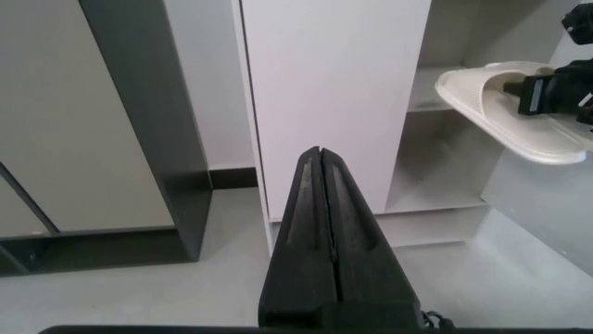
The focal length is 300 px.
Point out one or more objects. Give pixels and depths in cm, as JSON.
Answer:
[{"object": "floor", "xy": [222, 277], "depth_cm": 73.2}]

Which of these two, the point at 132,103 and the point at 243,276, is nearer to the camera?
the point at 132,103

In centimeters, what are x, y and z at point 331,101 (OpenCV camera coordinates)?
(5.9, -11.3, 48.7)

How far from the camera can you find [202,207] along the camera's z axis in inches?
32.79

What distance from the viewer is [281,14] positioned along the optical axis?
40.1 cm

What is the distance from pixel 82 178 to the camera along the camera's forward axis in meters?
0.561

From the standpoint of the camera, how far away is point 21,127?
48.8cm

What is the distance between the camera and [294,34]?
0.418m

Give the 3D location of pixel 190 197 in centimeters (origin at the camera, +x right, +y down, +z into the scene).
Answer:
(-25.3, 6.1, 73.5)

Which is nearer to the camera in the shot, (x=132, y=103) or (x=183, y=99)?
(x=132, y=103)

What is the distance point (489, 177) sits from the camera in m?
0.653

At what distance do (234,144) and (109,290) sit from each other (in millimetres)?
479

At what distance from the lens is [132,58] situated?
49.5cm

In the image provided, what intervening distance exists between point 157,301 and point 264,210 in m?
0.342

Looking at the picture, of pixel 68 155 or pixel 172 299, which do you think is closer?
pixel 68 155

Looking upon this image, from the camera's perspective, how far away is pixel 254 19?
0.402 meters

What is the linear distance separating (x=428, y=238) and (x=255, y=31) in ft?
2.151

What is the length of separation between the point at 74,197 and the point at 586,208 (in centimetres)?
90.1
